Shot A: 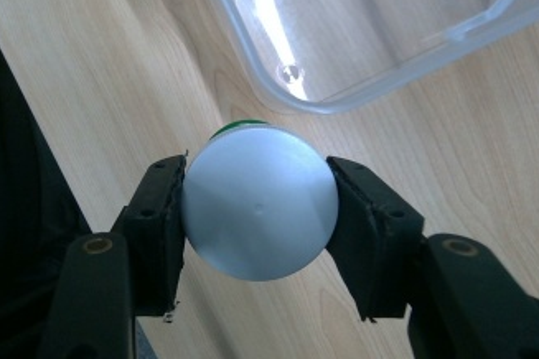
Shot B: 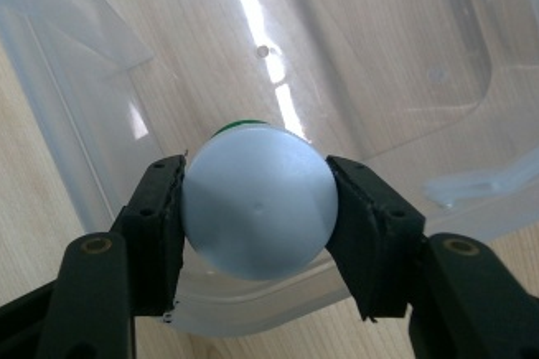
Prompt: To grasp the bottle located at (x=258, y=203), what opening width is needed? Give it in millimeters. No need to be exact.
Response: 38 millimeters

